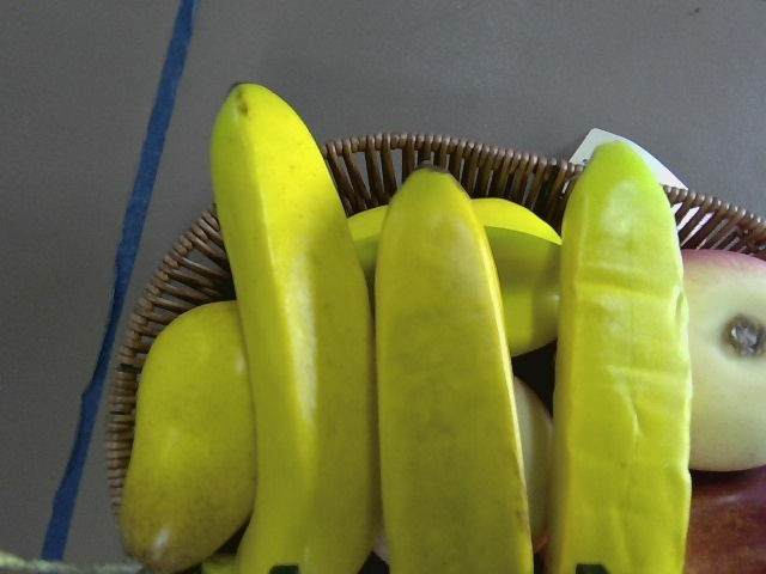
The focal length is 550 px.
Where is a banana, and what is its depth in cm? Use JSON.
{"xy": [456, 511], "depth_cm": 14.0}
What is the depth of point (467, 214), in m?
0.159
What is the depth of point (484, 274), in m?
0.153
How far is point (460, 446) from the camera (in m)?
0.142
